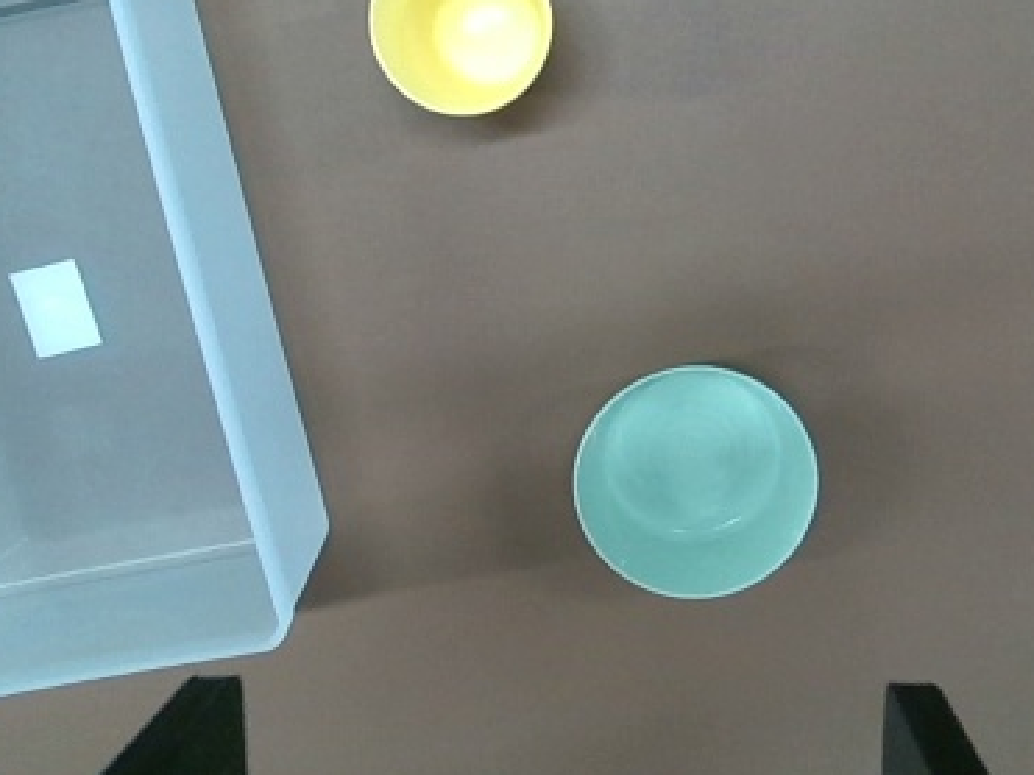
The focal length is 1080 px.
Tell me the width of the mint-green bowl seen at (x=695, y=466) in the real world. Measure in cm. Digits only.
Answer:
12.4
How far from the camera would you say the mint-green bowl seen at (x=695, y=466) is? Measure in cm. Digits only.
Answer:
57.7
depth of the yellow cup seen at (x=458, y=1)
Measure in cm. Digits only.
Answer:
52.3
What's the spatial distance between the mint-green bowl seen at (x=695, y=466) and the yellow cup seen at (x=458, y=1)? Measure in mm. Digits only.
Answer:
267
